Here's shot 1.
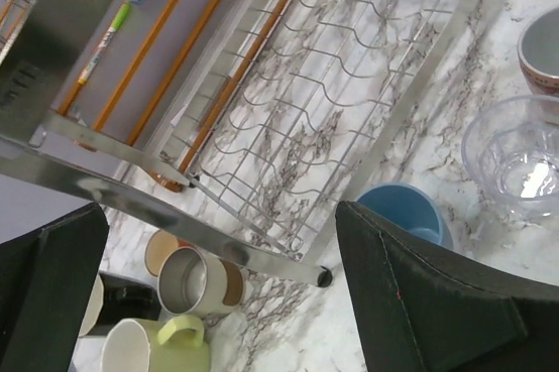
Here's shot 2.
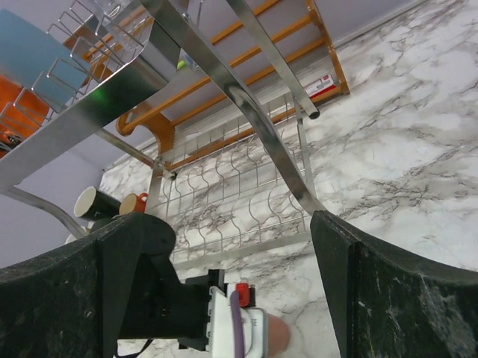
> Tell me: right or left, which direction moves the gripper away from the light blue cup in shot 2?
right
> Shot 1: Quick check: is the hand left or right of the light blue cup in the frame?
left
